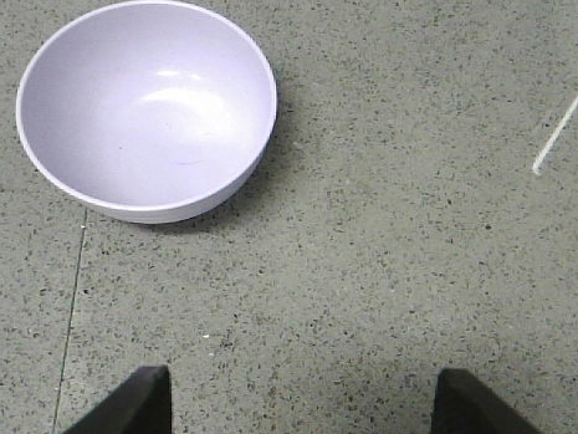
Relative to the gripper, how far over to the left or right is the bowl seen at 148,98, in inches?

Left: 3.6 in

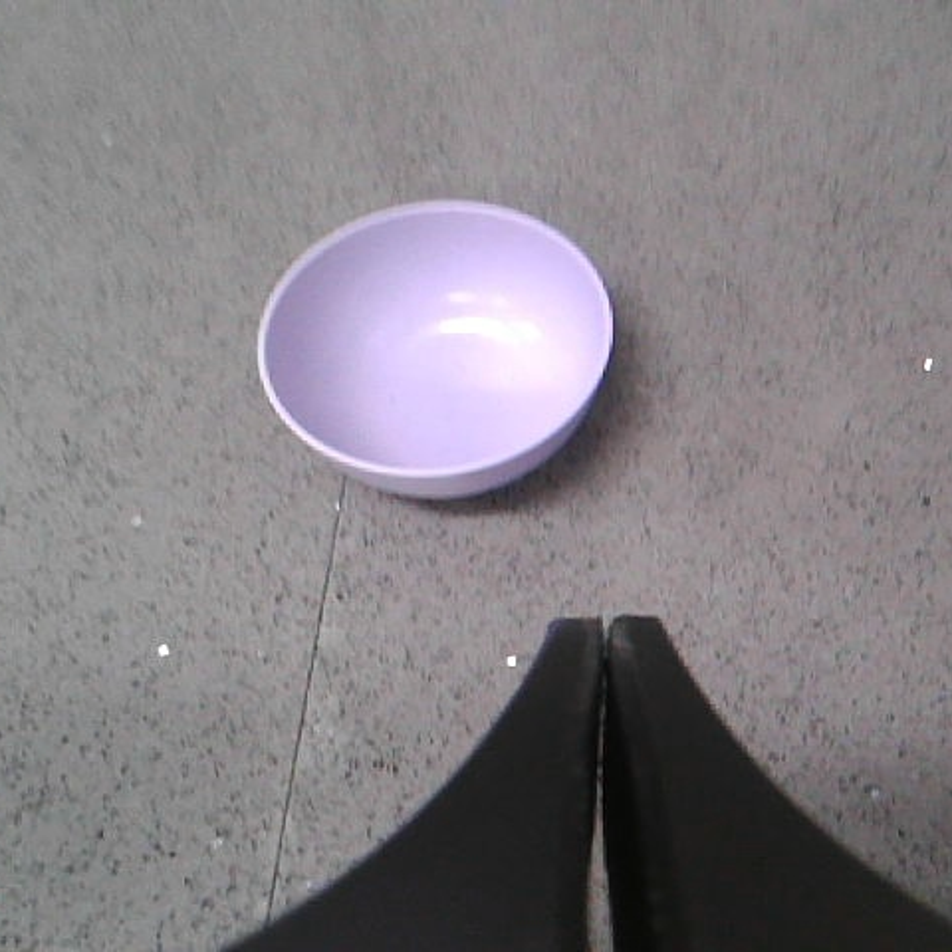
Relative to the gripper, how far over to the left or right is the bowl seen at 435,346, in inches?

Left: 2.7 in

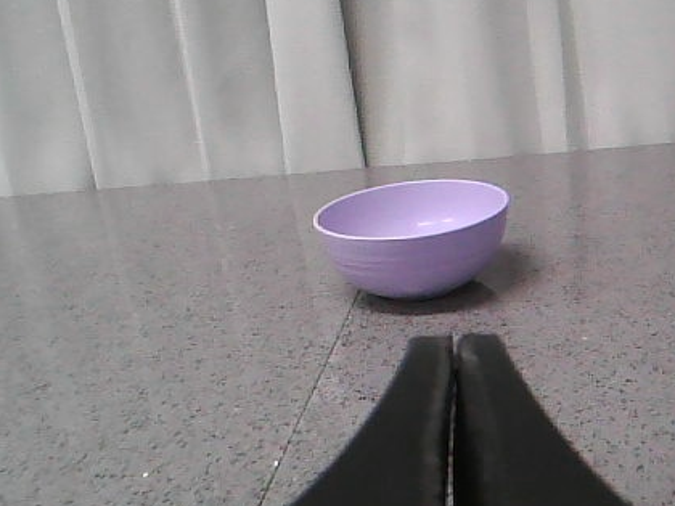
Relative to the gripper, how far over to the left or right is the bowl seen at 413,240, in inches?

Left: 0.8 in

